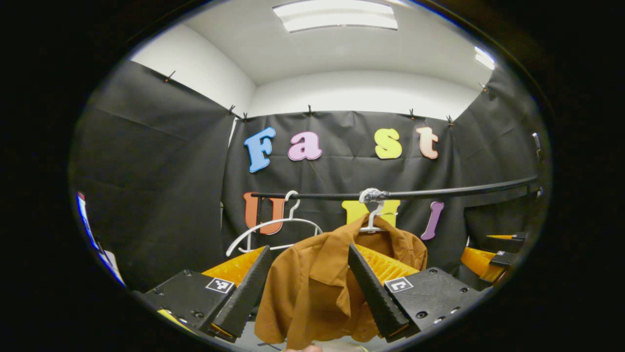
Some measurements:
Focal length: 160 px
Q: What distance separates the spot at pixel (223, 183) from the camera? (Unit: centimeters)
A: The camera is 90.2cm from the spot at pixel (223, 183).
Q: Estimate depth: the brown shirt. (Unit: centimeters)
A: 22.8cm or so.
